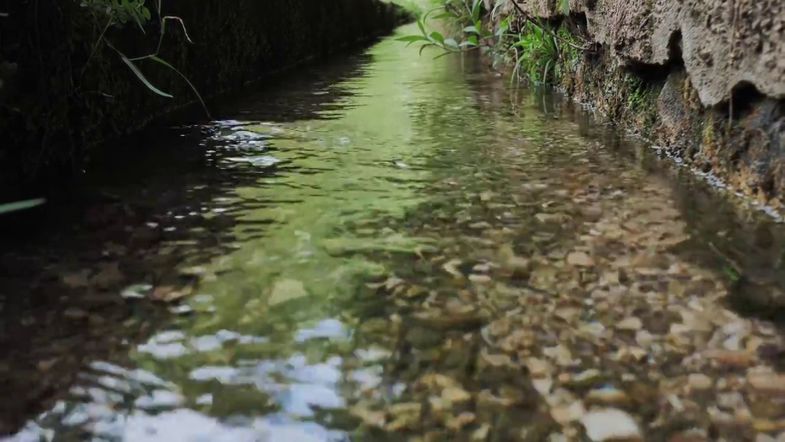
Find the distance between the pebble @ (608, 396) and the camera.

28.8 in.

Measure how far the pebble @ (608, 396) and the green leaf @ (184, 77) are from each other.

32.4 in.

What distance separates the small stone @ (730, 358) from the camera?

30.7 in.

